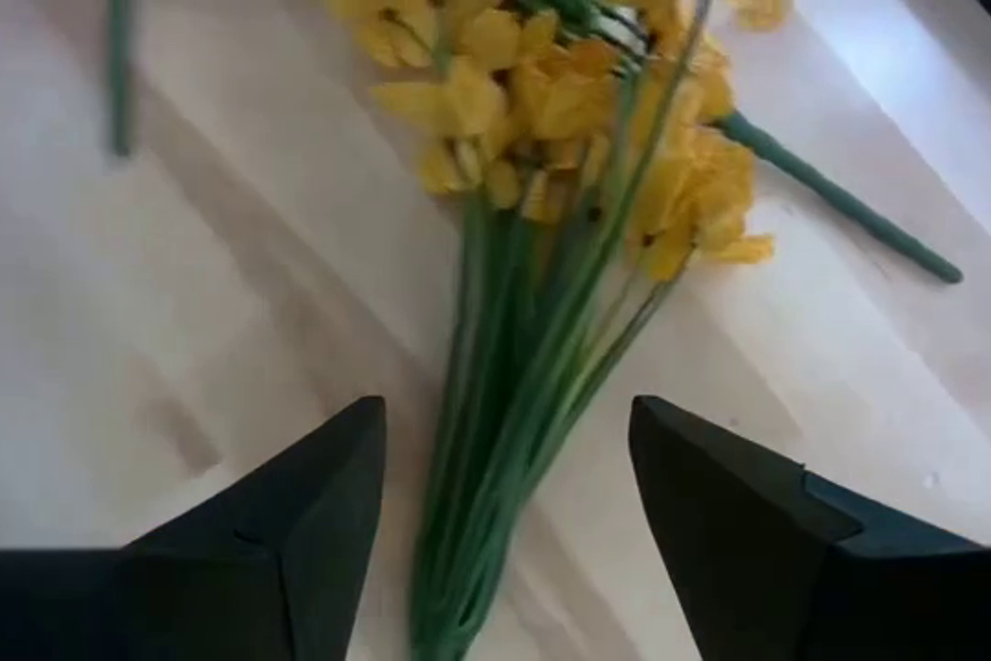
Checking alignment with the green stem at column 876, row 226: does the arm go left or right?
right

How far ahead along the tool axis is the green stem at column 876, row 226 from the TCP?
roughly 8.2 cm

